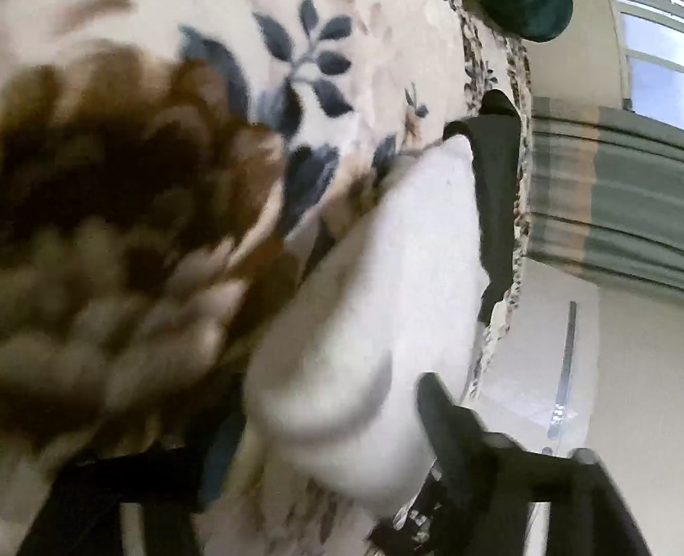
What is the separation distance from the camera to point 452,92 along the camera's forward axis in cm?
26.8

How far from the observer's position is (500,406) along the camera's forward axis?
930mm

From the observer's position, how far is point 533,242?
139.1cm

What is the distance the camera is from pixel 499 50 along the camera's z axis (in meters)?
0.43

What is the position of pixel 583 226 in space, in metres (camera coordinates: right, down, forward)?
(1.142, -0.252, 1.191)

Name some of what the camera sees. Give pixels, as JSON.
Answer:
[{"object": "cream floral bedspread", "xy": [341, 7]}, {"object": "fluffy white folded garment", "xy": [382, 315]}]

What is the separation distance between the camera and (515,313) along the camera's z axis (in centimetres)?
118.1

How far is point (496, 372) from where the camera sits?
3.332 feet

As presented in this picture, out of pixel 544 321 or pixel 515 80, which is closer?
pixel 515 80

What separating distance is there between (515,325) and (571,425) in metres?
0.47

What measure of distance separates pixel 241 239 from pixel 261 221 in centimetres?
1.1

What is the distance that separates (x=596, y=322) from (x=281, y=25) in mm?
1553

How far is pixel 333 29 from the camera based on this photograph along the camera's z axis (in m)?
0.12

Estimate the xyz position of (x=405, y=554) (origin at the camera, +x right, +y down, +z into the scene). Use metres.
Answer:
(0.067, 0.281, 0.231)

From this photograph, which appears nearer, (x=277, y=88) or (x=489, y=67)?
(x=277, y=88)

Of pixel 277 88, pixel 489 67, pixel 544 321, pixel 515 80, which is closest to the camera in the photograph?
pixel 277 88

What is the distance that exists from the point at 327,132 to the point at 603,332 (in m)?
1.50

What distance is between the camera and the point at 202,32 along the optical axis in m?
0.07
